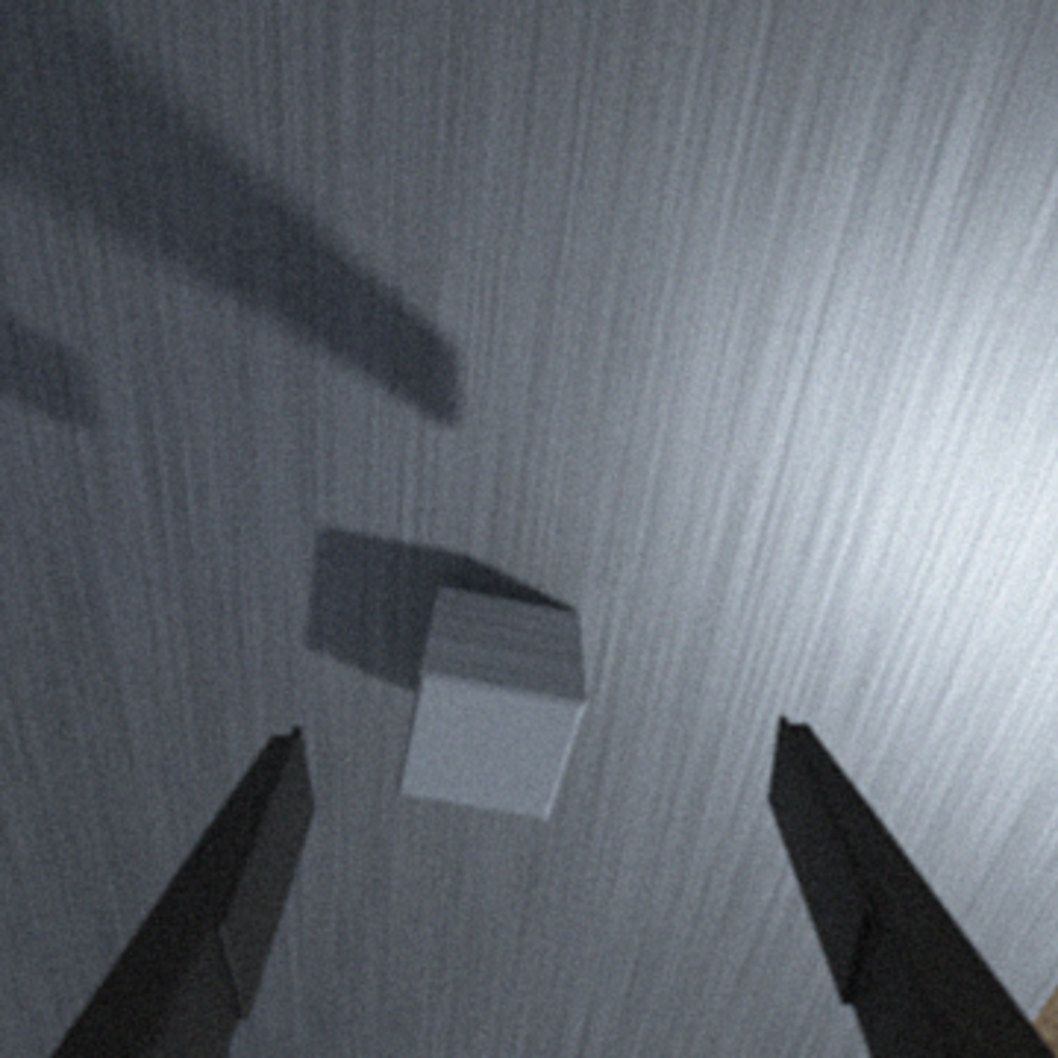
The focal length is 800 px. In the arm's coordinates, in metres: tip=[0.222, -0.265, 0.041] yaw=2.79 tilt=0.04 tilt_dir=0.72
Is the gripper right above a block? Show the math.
Block: pixel (495, 703)
Where the gripper would land: (542, 539)
Offset right in the image ≈ -0.009 m
Offset up in the image ≈ -0.018 m
Image right, in the arm's axes = (cos(yaw), sin(yaw)) = (cos(2.79), sin(2.79)) = (-0.939, 0.344)
Image up, in the arm's axes = (-sin(yaw), cos(yaw)) = (-0.344, -0.939)
Move = offset right × image right + offset up × image up = -0.009 × (-0.939, 0.344) + (-0.018) × (-0.344, -0.939) = (0.015, 0.014) m
New position = tip + move = (0.222, -0.265) + (0.015, 0.014) = (0.237, -0.251) m
Length of the move = √(0.015² + 0.014²) = 0.021 m
Lined up (within 0.02 m)? 0.021 ≥ 0.02, so no
